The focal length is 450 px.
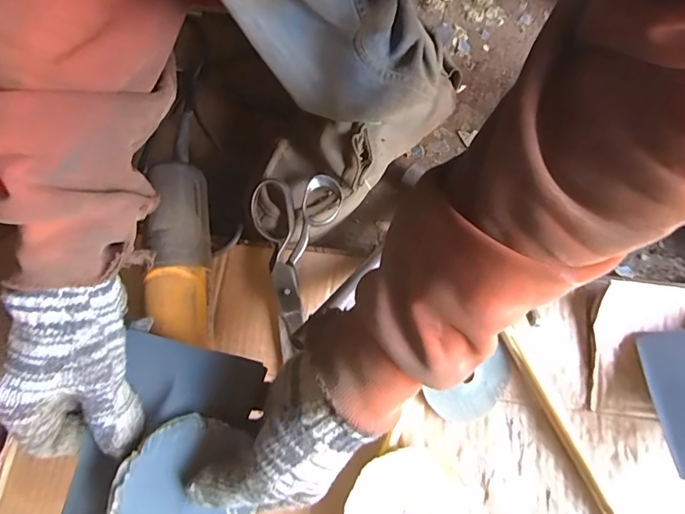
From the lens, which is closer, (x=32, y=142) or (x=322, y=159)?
(x=32, y=142)

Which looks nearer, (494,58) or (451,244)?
(451,244)

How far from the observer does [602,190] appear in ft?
0.634

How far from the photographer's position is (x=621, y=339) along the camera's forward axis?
418 mm

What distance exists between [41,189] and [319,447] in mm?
227

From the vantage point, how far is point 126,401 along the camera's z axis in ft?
1.085

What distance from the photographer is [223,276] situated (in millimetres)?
456

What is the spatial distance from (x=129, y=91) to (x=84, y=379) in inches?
7.37

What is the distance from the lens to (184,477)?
0.327 meters

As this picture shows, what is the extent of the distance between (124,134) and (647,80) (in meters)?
0.298

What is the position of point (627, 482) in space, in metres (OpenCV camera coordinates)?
(0.246, 0.191, 0.395)

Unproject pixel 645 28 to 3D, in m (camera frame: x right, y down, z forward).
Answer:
(0.113, -0.085, 0.157)

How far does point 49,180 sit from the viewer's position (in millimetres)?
274

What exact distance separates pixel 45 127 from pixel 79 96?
0.026 m

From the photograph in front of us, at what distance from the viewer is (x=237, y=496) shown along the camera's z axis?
30.0 cm

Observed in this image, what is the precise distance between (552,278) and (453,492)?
0.263 metres

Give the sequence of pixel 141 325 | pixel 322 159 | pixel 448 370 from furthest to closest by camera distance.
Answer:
1. pixel 322 159
2. pixel 141 325
3. pixel 448 370

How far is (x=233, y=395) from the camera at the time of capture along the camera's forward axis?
0.357 meters

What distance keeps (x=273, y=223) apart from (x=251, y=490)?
0.782 ft

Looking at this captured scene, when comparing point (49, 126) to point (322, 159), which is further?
point (322, 159)

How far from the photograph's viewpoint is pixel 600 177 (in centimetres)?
19.3

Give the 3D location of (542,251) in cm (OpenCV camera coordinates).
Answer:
(9.6, -0.3, 21.3)

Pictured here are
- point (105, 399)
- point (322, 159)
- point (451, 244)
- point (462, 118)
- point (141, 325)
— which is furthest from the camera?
point (462, 118)
